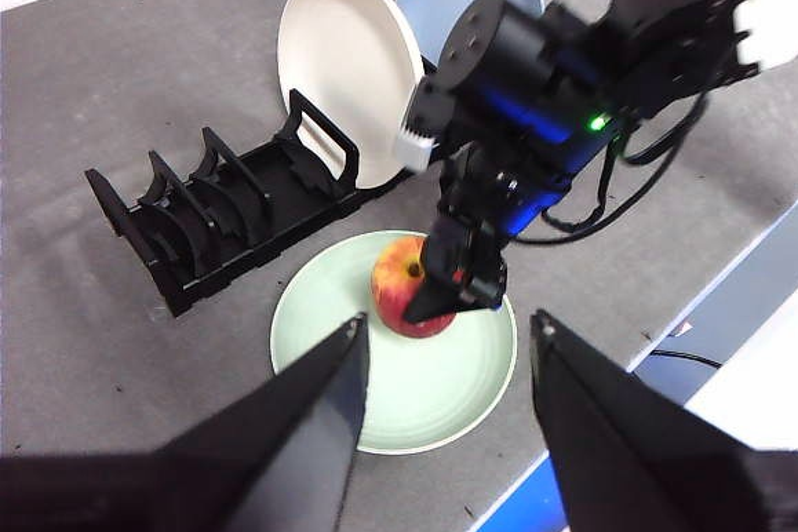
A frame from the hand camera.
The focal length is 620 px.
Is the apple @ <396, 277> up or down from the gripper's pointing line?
down
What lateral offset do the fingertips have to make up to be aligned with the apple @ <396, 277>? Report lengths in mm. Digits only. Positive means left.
43
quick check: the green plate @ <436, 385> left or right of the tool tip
left
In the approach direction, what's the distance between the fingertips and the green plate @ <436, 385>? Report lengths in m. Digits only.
0.308
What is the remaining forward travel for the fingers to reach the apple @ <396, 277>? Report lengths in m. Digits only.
0.321
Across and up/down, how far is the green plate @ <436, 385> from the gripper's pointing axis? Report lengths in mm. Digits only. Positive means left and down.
12, 241
